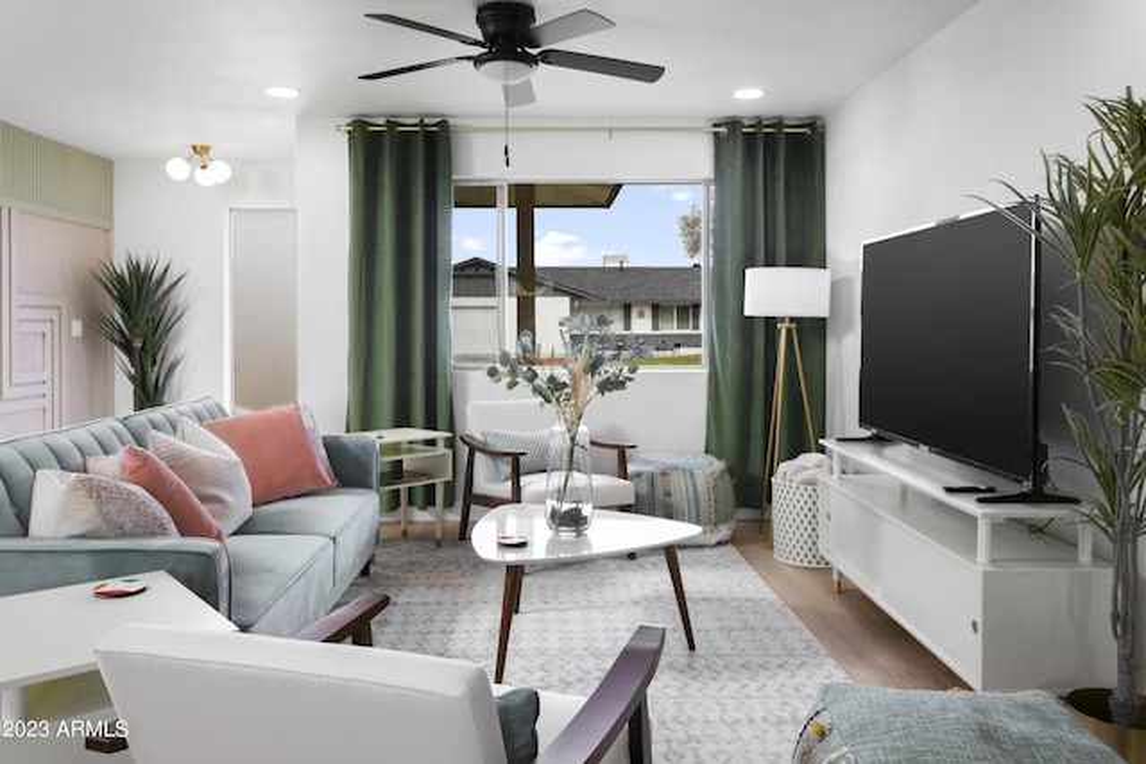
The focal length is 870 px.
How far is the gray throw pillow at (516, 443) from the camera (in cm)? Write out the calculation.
Endpoints: (479, 437), (549, 437)
True span ≈ 39.7 cm
Span in pixels = 549 - 479 = 70 px
Distance from the camera = focal length × true span / span in pixels = 870 × 39.7 / 70 = 493.4 cm
